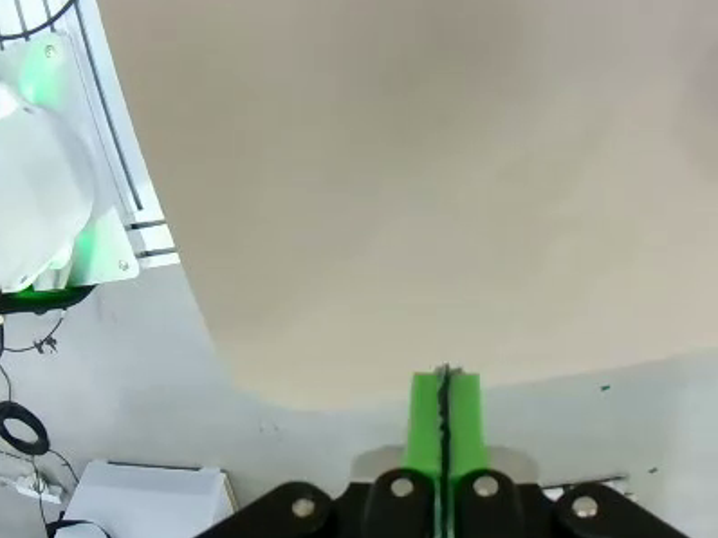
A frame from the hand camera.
distance camera the spot at pixel (x=473, y=197)
Reply in plain English.
0.38 meters from the camera.
Can you see whether the spot at pixel (x=419, y=91) or the spot at pixel (x=161, y=513) is farther from the camera? Reply in plain English.
Farther: the spot at pixel (x=161, y=513)
Which is closer: the spot at pixel (x=397, y=217), the spot at pixel (x=554, y=417)? Reply in plain English.
The spot at pixel (x=397, y=217).
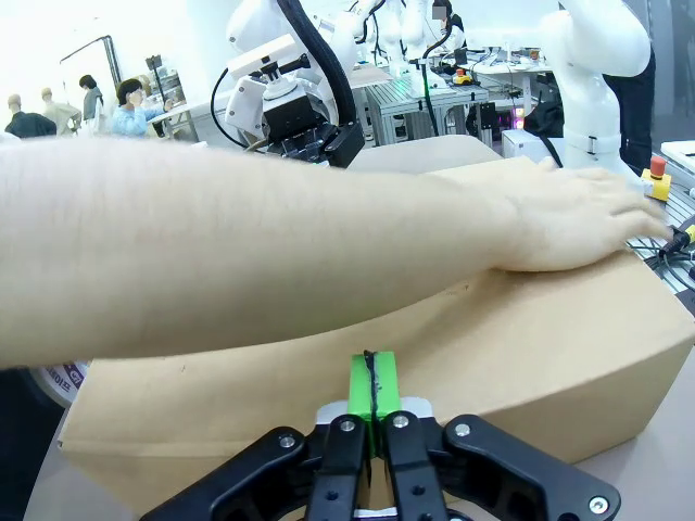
distance camera the spot at pixel (x=526, y=149)
Reply in plain English.
1.82 meters from the camera.
Can you see whether the spot at pixel (x=348, y=291) or the spot at pixel (x=127, y=376) is farther from the camera? Reply in plain English.
Farther: the spot at pixel (x=127, y=376)
Which is closer: the spot at pixel (x=240, y=415), the spot at pixel (x=83, y=89)? Reply in plain English.
The spot at pixel (x=240, y=415).
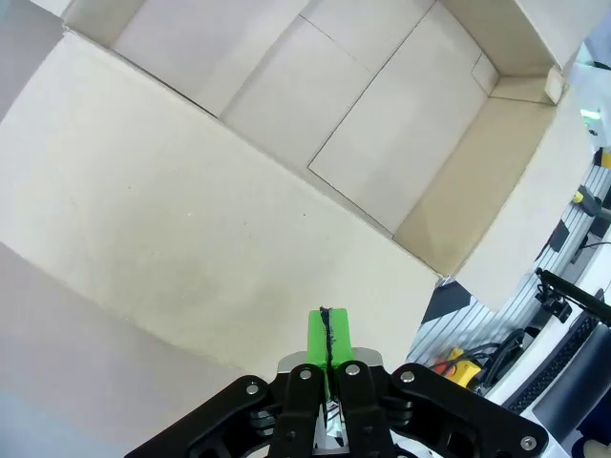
distance camera the spot at pixel (x=153, y=240)
Reply in plain English.
0.18 meters from the camera.
Can you see whether the spot at pixel (x=478, y=338) or the spot at pixel (x=255, y=237) is farther from the camera? Reply in plain English.
Farther: the spot at pixel (x=478, y=338)
Which is closer: the spot at pixel (x=151, y=222), the spot at pixel (x=575, y=256)? Reply in plain English.
The spot at pixel (x=151, y=222).
